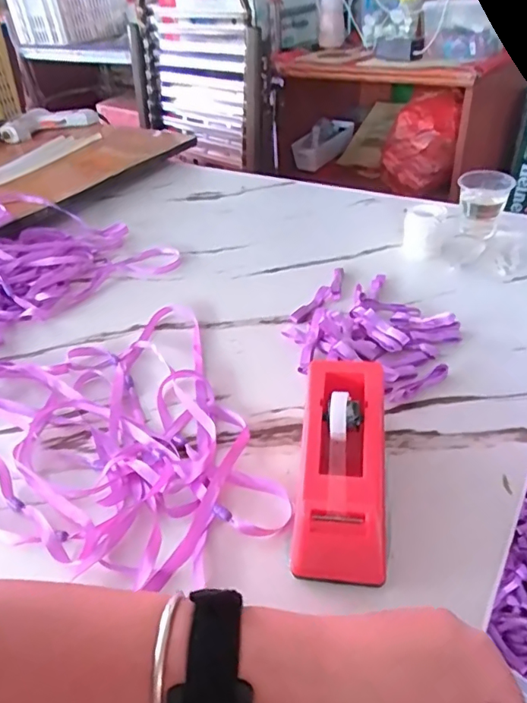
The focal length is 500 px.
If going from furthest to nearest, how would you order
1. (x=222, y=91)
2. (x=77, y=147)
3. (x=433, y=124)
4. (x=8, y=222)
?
(x=222, y=91) → (x=433, y=124) → (x=77, y=147) → (x=8, y=222)

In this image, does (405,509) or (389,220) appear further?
(389,220)

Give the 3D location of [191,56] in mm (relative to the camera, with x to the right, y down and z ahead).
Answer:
(-243, -1000, 1701)

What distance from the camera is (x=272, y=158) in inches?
66.67

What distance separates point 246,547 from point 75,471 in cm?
16.6

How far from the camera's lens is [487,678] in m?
0.224

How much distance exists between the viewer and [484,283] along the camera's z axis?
59.6 centimetres

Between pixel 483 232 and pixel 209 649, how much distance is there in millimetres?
627

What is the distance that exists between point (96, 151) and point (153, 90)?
2.976 feet

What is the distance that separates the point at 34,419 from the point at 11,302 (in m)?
0.220

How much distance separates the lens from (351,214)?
0.791m

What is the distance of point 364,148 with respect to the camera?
1719 millimetres

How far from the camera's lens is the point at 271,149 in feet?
5.452

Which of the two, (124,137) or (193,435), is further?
(124,137)

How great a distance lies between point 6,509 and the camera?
397 mm

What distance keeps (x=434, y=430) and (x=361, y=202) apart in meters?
0.475

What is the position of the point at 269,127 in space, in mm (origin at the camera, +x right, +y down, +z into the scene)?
(21, -713, 1594)

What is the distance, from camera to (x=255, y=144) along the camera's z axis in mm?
1581

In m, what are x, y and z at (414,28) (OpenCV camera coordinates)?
(0.434, -0.925, 1.437)

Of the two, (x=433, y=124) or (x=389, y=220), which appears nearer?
(x=389, y=220)

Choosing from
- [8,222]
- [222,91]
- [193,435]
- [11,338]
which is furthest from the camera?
[222,91]

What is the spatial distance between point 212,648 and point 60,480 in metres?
0.256

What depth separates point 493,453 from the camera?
15.73 inches
